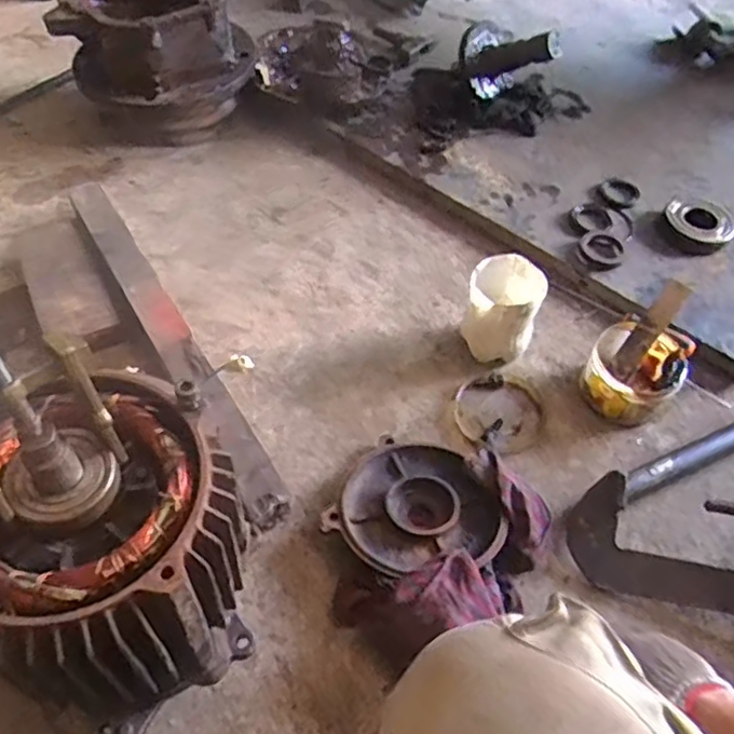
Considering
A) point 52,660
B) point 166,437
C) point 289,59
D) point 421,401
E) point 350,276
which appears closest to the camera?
point 52,660

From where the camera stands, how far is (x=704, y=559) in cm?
80.0

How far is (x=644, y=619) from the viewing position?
737mm

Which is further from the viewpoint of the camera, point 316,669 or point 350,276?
point 350,276

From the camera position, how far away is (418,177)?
1.134m

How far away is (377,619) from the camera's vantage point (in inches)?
27.55

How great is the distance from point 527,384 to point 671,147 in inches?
22.69

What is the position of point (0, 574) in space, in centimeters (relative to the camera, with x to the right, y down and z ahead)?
(-23.0, 13.0, 43.3)

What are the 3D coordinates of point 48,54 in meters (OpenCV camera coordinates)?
(-0.621, -0.608, 1.347)

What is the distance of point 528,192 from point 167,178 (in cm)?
59.8

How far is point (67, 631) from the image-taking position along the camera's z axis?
422mm

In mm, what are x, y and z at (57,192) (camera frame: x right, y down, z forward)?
(-493, -278, 1103)

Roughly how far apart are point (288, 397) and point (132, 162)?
1.844ft

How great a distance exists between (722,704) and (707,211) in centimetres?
79.2

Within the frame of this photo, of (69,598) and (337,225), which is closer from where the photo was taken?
(69,598)

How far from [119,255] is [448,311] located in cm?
46.9

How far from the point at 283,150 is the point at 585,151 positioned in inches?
20.56

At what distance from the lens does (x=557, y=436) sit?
880 millimetres

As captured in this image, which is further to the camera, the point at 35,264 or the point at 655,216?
the point at 655,216

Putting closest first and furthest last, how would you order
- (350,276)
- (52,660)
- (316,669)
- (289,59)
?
(52,660) < (316,669) < (350,276) < (289,59)

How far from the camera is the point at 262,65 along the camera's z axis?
124.6 centimetres

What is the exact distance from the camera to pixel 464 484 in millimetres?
776

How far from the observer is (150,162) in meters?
1.177
